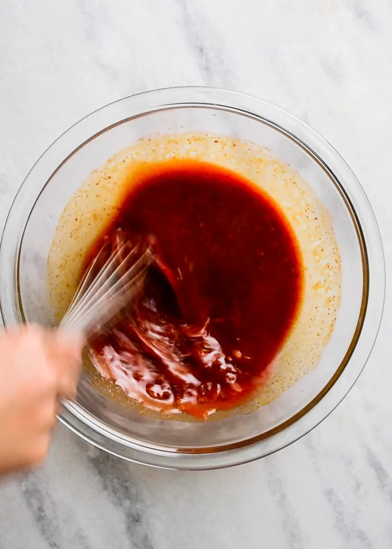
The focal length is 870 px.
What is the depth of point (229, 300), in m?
0.540
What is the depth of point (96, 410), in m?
0.523
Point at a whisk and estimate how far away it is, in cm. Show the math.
Location: (108, 286)
Edges: (73, 327), (139, 245)
Size in pixels = √((139 − 73)² + (327 − 245)²) = 105 px
Physical size ≈ 6.5 cm
Distance from the camera = focal length × physical size / size in pixels = 870 × 6.5 / 105 = 53.9 cm
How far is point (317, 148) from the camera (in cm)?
52.3
